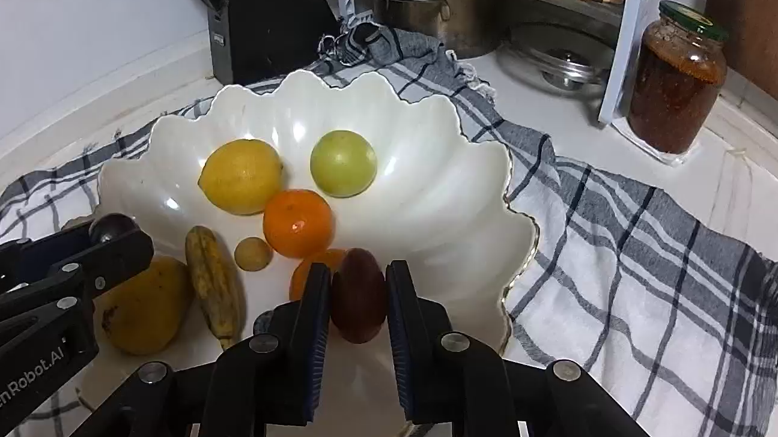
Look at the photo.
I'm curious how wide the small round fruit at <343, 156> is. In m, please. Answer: 0.048m
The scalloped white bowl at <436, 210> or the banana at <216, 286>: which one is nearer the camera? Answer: The banana
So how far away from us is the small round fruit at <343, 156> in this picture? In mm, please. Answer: 255mm
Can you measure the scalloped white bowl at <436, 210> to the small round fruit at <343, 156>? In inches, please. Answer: 2.9in
